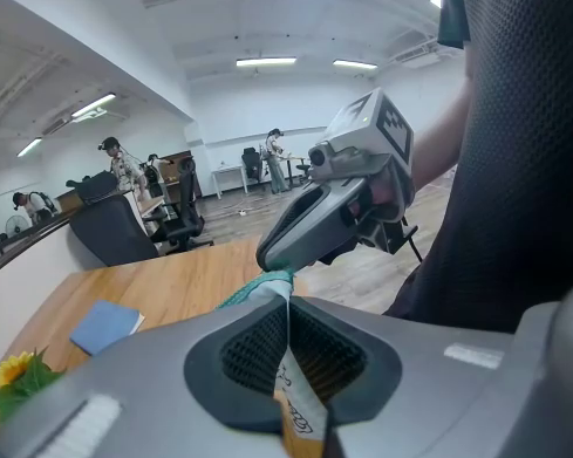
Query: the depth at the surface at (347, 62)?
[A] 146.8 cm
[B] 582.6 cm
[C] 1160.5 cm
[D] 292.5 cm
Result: D
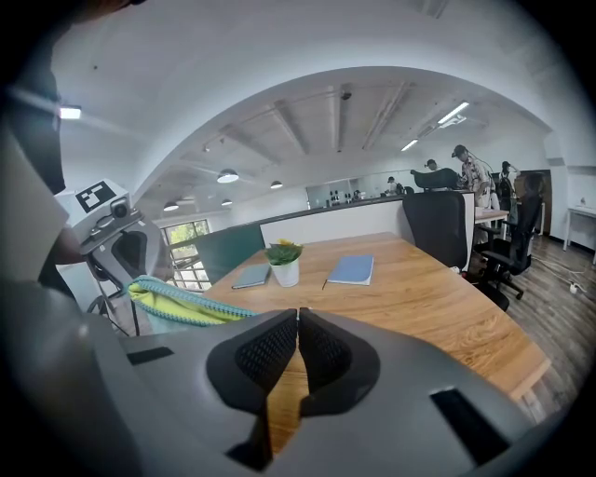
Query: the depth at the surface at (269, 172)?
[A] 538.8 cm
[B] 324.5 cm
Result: A
